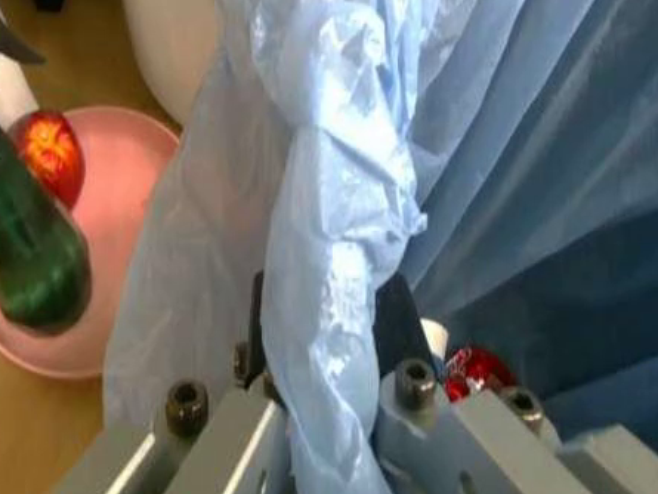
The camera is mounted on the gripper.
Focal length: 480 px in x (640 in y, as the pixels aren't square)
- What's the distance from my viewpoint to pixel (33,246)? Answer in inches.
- Roughly 13in.
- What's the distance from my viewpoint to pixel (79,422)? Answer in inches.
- Roughly 15in.
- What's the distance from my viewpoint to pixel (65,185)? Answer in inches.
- Roughly 16in.
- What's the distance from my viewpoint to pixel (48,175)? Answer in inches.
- Roughly 15in.
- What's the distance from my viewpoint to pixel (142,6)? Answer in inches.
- Roughly 17in.
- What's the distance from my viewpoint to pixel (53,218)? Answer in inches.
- Roughly 14in.
